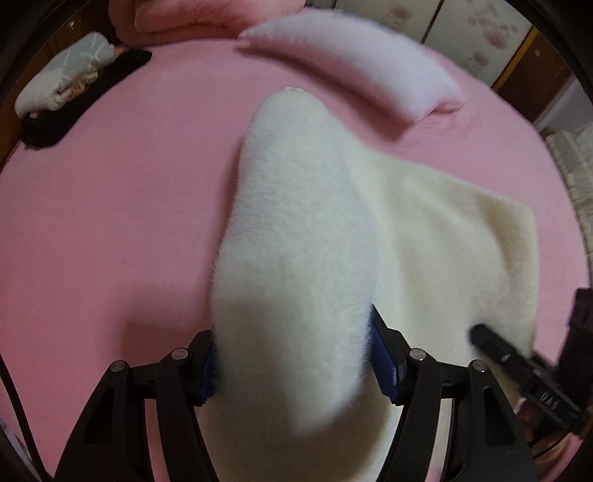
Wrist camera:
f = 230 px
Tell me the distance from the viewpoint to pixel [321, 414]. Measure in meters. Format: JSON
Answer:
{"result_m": 0.082}
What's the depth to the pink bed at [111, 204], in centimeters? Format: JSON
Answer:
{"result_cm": 15.6}
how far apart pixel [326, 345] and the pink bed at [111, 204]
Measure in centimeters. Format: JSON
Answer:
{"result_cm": 20.9}
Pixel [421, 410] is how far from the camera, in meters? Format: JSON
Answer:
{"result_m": 0.047}
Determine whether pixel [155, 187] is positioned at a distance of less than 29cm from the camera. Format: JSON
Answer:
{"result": true}
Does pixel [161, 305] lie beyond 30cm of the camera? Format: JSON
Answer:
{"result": false}
